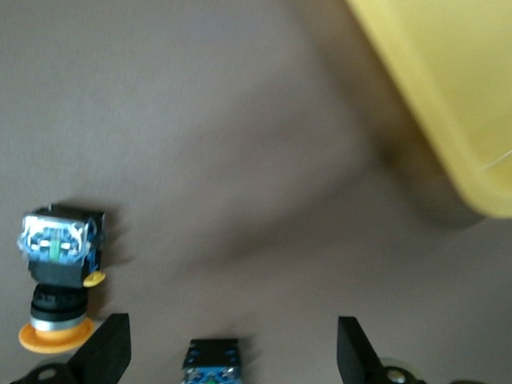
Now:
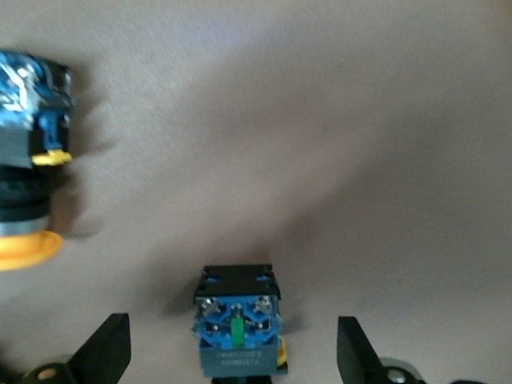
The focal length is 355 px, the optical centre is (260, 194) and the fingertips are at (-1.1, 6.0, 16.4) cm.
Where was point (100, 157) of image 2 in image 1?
[122, 267]
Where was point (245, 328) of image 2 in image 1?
out of view
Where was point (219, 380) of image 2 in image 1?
out of view
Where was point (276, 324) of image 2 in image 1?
out of view
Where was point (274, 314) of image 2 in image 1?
[236, 378]
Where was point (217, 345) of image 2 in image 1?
out of view
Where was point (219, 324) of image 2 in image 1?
out of view
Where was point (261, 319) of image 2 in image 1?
[228, 381]
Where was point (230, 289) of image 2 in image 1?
[207, 361]
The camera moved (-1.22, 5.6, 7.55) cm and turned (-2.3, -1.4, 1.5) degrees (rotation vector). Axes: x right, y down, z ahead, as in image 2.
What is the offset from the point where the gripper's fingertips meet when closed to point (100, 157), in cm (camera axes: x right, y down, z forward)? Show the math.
Match in image 1: (122, 267)
Lens distortion: small
Without the rotation = (122, 267) rotated by (2.3, 1.4, -1.5) degrees = (135, 255)
Parallax in y = 255 − 157 = 98 px
Pixels from centre = 255 − 194 = 61 px
Depth = (focal length × move down − pixels from centre × move ahead) ÷ parallax = (355 × 5.6 − 61 × 7.55) ÷ 98 = (1988 − 460.55) ÷ 98 = 1527.45 ÷ 98 = 15.6 cm
Right of the camera = (x − centre x) × depth ÷ focal length = (100 − 260) × 15.6 ÷ 355 = -7.0 cm
Down from the camera = (y − centre y) × depth ÷ focal length = (157 − 194) × 15.6 ÷ 355 = -1.6 cm
Offset = (right, down, depth) − fingertips = (-7.0, -1.6, 15.6) − (-1.1, 6.0, 16.4) = (-5.9, -7.6, -0.8) cm
Between the fingers? no
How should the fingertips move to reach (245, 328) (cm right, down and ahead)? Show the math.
Match in image 1: out of view, so can't triangulate
Depth ≈ 14.5 cm
Right of the camera = (x − centre x) × depth ÷ focal length = (245 − 260) × 14.5 ÷ 355 = -0.6 cm
Down from the camera = (y − centre y) × depth ÷ focal length = (328 − 194) × 14.5 ÷ 355 = 5.5 cm
Offset = (right, down, depth) − fingertips = (-0.6, 5.5, 14.5) − (-1.1, 6.0, 16.4) = (0.5, -0.5, -1.9) cm
Between the fingers? yes
